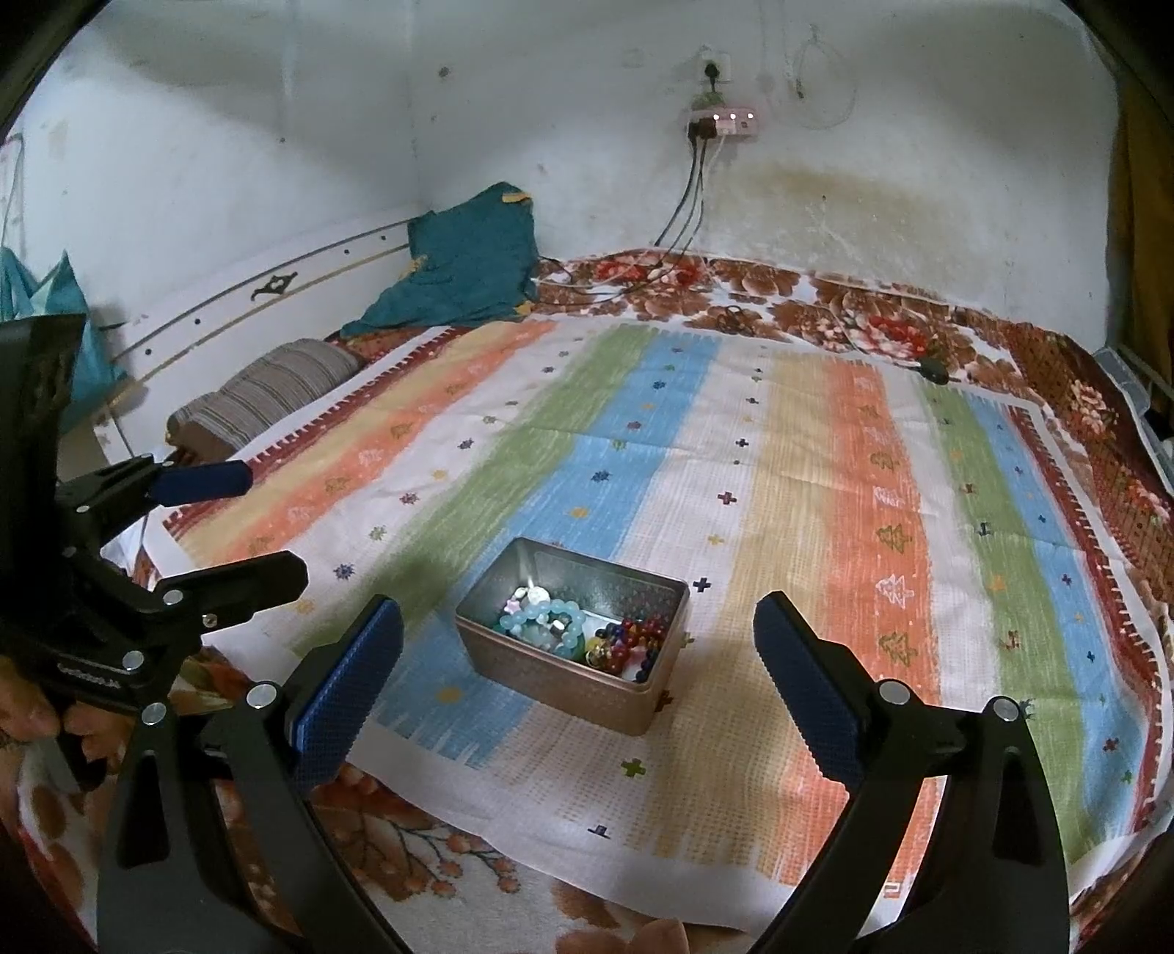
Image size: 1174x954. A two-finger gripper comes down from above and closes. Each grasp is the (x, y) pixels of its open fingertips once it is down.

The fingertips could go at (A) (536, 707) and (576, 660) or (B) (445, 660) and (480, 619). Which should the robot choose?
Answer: A

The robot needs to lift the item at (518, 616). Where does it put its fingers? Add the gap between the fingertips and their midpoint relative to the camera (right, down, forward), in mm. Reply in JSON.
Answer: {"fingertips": [[566, 722], [600, 668]], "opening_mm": 47, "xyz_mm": [-1, 137, 265]}

